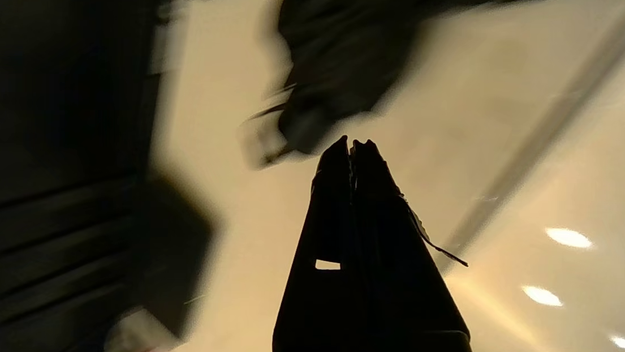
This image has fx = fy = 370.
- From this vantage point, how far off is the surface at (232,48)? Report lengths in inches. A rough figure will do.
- About 11 in.
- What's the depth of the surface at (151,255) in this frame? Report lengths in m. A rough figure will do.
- About 0.41 m.
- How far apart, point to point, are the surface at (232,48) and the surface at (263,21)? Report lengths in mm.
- About 36 mm.
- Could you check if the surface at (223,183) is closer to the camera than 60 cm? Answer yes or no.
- Yes.
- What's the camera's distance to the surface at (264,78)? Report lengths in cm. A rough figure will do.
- About 26 cm.
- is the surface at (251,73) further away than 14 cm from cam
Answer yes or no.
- Yes.
